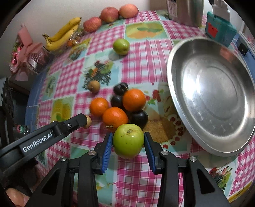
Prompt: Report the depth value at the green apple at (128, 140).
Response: About 10.0 centimeters.

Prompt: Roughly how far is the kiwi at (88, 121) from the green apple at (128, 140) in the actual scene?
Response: About 8.8 centimeters.

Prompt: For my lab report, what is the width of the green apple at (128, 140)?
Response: About 3.6 centimeters.

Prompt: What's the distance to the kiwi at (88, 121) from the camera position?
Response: About 15.6 centimeters.

